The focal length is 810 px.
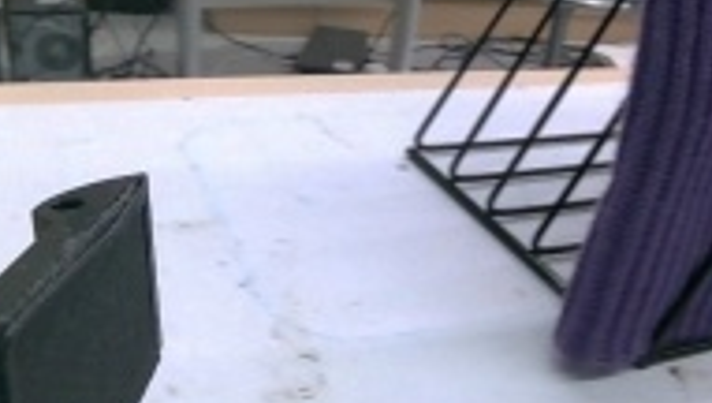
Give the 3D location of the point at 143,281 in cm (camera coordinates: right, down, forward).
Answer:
(-2.5, 1.0, 9.7)

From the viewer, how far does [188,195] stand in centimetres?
32.5

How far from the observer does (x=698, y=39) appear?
8.28 inches

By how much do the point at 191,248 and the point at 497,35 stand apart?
270.7 cm

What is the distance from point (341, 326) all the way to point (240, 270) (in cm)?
4.5

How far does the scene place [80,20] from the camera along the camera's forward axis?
1595 mm

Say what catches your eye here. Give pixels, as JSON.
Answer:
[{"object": "black wire rack", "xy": [516, 158]}]

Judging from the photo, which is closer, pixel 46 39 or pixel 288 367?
pixel 288 367

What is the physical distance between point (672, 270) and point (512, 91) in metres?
0.259

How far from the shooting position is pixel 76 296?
0.263 feet

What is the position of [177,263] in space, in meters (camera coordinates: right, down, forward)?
(-0.062, 0.021, 0.282)

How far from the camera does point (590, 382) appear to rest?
24.5cm

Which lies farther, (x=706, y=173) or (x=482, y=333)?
(x=482, y=333)

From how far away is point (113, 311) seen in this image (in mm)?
89

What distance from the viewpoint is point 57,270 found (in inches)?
3.06

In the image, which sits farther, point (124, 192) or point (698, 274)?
point (698, 274)

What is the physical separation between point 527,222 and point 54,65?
4.824 feet

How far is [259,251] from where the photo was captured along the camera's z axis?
0.293 meters
